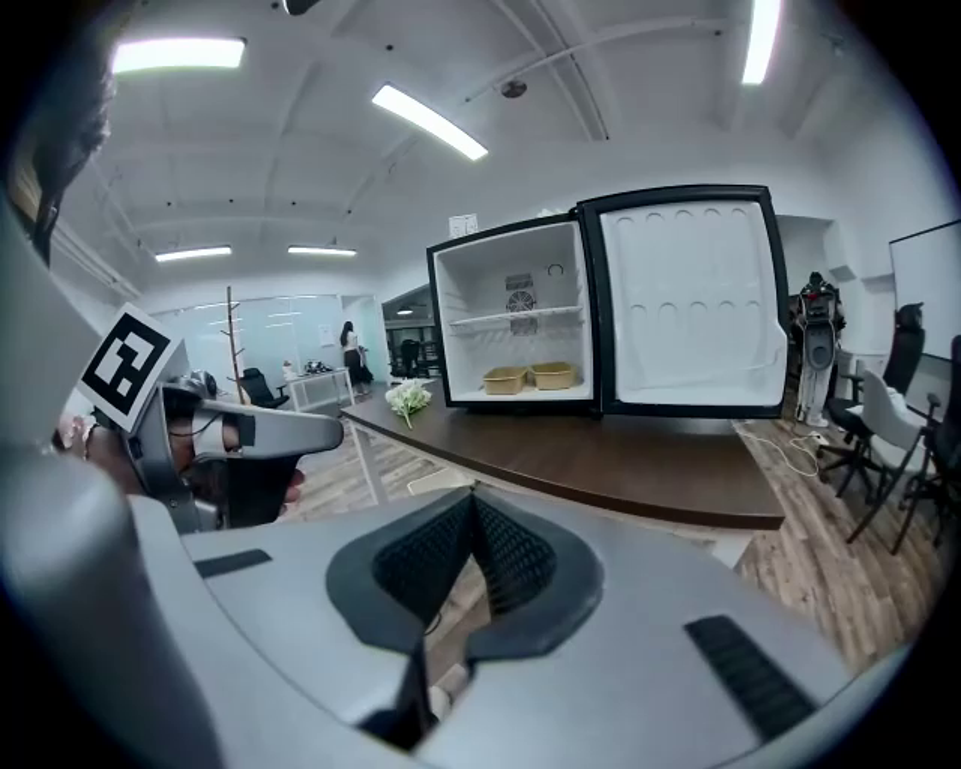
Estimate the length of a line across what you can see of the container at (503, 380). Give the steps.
True span ≈ 11.3 cm
Opposite edges: (484, 380), (526, 380)
Apparent span = 526 − 484 = 42 px
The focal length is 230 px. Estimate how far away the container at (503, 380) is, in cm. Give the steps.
Depth = focal length × true span ÷ apparent span = 230 × 11.3 ÷ 42 = 61.9 cm
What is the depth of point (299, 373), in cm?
365.5
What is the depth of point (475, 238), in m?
0.526
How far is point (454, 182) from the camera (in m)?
2.937
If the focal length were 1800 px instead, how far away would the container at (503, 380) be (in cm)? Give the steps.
Depth = focal length × true span ÷ apparent span = 1800 × 11.3 ÷ 42 = 484.3 cm
